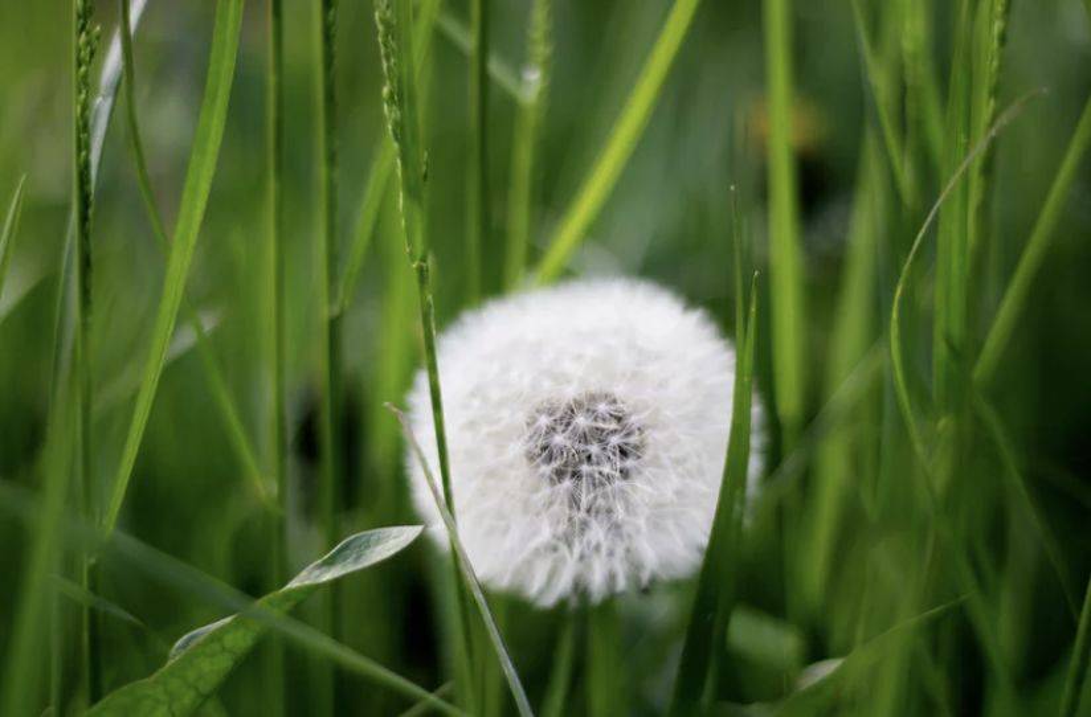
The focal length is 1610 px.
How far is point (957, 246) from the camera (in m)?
0.202
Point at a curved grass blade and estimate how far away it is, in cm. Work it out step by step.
Location: (908, 266)
Edge pixels: (914, 451), (1017, 99)
Size in the image = sqrt((1017 - 914)**2 + (451 - 99)**2) = 367 px
True size ~ 4.4 cm
Distance from the camera = focal length * true size / size in the image = 1610 * 4.4 / 367 = 19.3 cm
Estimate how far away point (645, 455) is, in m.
0.214
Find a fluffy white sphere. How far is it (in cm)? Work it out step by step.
Location: (580, 438)
Edge pixels: (498, 589), (660, 290)
Size in the image = sqrt((660 - 498)**2 + (589 - 290)**2) = 340 px
True size ~ 4.6 cm
Distance from the camera = focal length * true size / size in the image = 1610 * 4.6 / 340 = 21.8 cm
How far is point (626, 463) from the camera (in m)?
0.213
